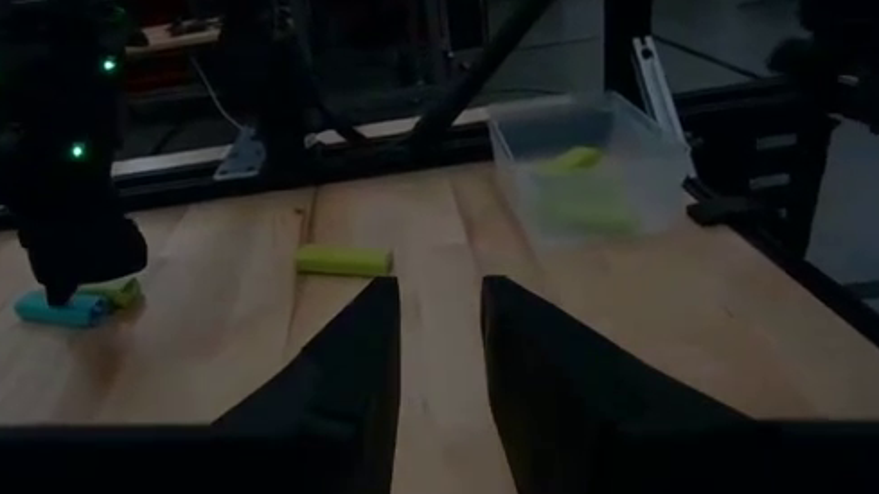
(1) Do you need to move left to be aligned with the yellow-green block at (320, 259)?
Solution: yep
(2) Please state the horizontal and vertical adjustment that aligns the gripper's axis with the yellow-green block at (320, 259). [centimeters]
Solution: left 6.3 centimeters, down 14.3 centimeters
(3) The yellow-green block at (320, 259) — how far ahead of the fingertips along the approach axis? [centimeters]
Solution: 31.9 centimeters
